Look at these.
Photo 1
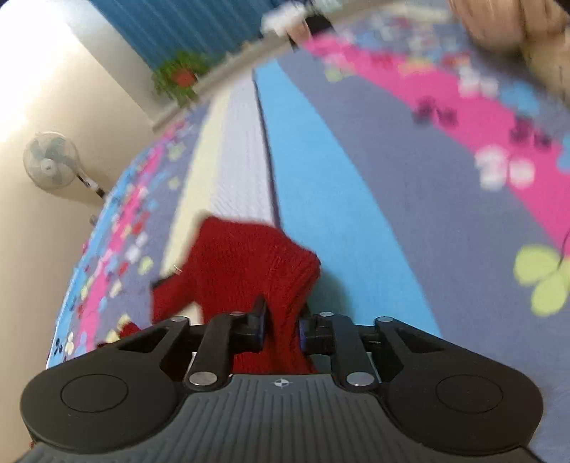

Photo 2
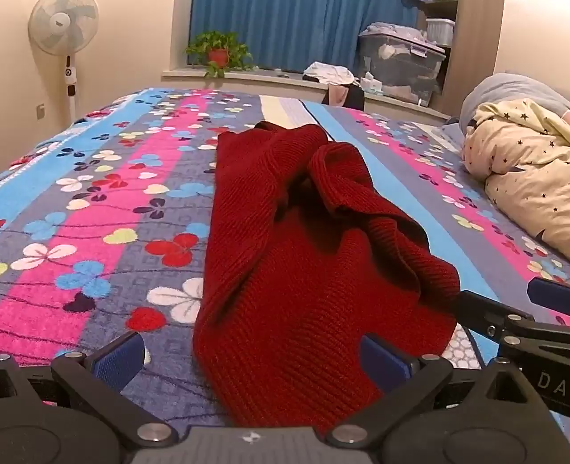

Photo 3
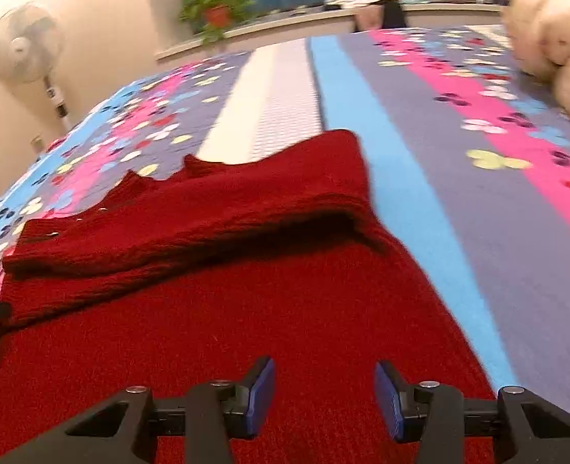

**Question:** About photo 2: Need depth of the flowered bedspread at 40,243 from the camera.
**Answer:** 345 mm

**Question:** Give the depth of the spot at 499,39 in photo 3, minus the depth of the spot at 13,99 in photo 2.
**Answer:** -218 mm

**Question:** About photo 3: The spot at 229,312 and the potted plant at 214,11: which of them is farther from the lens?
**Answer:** the potted plant at 214,11

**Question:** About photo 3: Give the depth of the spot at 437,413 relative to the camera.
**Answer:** 72 mm

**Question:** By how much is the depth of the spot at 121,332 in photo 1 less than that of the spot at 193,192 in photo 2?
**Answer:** 194 mm

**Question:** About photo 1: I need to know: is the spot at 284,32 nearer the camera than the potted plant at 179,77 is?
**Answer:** yes

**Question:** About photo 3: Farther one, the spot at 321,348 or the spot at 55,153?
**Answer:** the spot at 55,153

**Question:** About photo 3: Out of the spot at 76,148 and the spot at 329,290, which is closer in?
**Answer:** the spot at 329,290

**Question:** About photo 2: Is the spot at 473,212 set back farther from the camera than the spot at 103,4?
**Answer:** no

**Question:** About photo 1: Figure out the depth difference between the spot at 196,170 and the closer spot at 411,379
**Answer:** 487 mm

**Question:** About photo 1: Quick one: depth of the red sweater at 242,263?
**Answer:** 168 mm

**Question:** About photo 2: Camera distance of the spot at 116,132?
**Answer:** 778 mm

